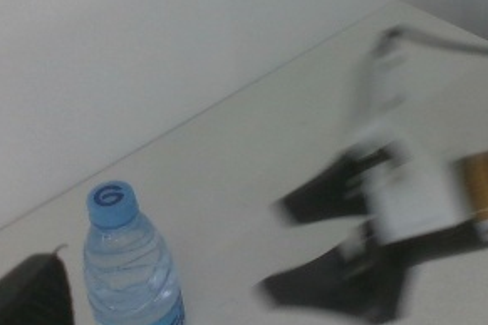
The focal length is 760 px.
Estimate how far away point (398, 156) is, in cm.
40.2
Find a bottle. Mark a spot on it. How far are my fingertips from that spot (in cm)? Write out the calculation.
Where the fingertips would meet: pixel (303, 305), depth ≈ 11.9 cm
Bottle: pixel (133, 299), depth ≈ 50.4 cm
Forward = object depth − fingertip depth = 50.4 − 11.9 = 38.5 cm
Right of the fingertips ≈ -10.0 cm
Down from the fingertips ≈ 9.6 cm
Straight-line distance = √(forward² + right² + down²) = √(38.5² + (-10.0)² + 9.6²) = 40.9 cm
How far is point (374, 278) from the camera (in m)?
0.42
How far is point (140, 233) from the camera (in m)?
0.51
